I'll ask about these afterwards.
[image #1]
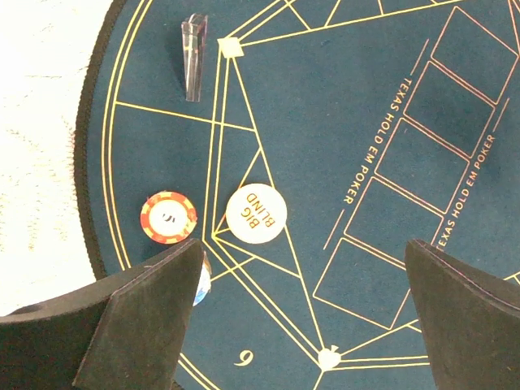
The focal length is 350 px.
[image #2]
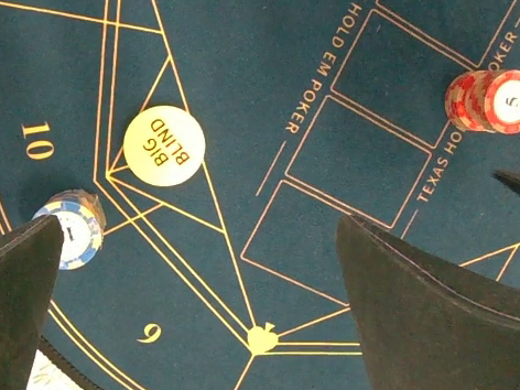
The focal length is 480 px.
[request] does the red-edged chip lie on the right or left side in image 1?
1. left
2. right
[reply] 1
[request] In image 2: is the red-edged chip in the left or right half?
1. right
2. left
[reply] 1
